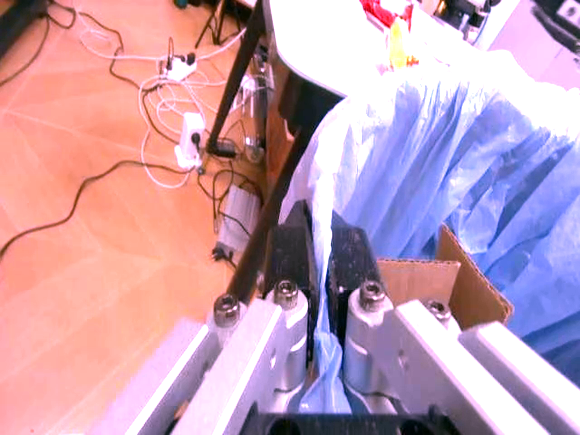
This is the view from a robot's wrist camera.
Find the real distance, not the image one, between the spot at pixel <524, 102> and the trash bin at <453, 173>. roughly 44 millimetres
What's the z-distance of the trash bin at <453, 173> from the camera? roughly 186 millimetres
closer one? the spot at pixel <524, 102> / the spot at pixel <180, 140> the spot at pixel <524, 102>
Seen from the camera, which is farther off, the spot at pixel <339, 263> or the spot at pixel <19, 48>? the spot at pixel <19, 48>
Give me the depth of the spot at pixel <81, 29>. roughly 1421 millimetres
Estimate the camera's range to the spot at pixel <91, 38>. roughly 1416 millimetres
